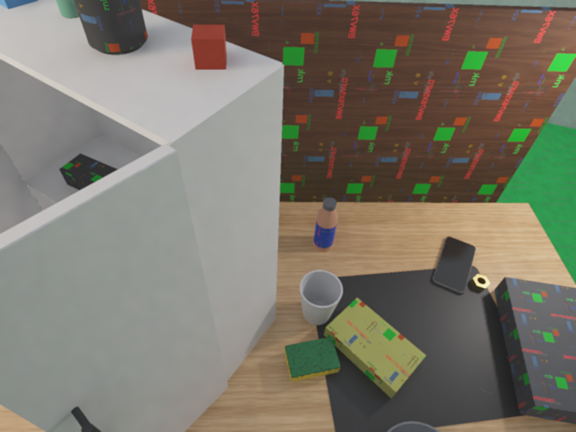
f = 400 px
> How far off is the sponge at (312,358) from whoever took this picture?
1. 77 cm
2. 154 cm
1.
> Depth estimate for the surface at (99,104), please.
1. 36 cm
2. 18 cm
1.
> How much distance separates the camera from the nut at (482,280)?
1. 92 cm
2. 59 cm
1.
> Need depth of the box at (374,346) from the camera.
1. 78 cm
2. 233 cm
3. 112 cm
4. 162 cm
1.
> Straight-line distance, the nut at (482,280) to the phone at (454,265)?
1. 7 cm
2. 4 cm
1.
